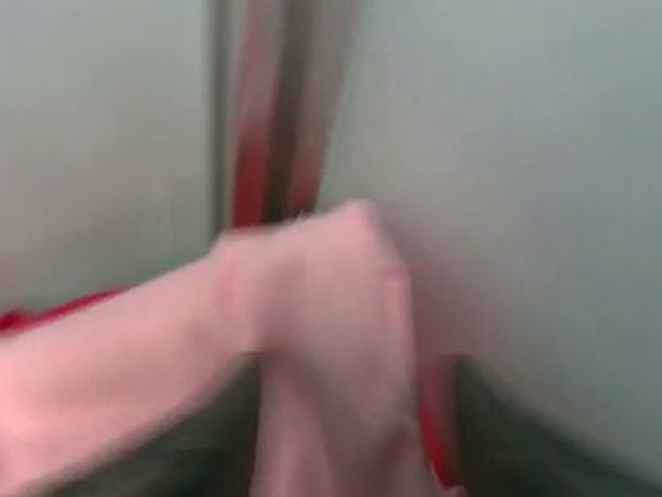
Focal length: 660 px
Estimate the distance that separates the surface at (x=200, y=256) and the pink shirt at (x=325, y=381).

0.106 m

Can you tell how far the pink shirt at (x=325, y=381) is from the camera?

0.180 m

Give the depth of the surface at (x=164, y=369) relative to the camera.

0.185 m

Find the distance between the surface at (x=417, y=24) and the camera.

0.142 m

